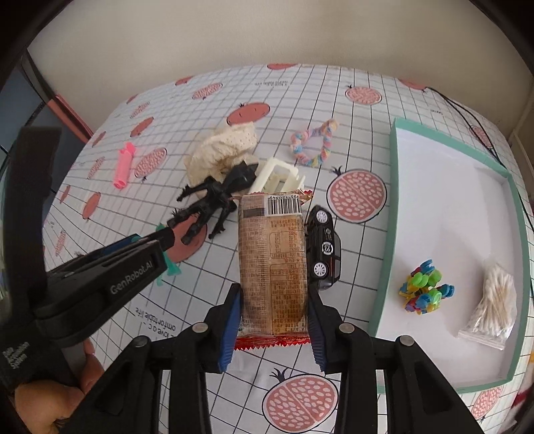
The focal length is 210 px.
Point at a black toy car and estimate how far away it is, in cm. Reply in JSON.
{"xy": [323, 246], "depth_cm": 15.5}
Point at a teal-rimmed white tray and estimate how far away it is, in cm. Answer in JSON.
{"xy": [388, 213], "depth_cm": 18.4}
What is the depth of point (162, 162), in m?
0.284
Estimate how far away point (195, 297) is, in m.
0.191
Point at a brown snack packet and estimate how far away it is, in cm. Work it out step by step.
Pixel: (273, 260)
Edge pixels: (269, 195), (276, 335)
Span in the image = √((276 - 269)² + (335 - 195)²) = 140 px
Actual span ≈ 7.9 cm
Distance from the camera = focal length · actual span / span in the image = 210 · 7.9 / 140 = 11.8 cm
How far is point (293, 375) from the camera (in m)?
0.148
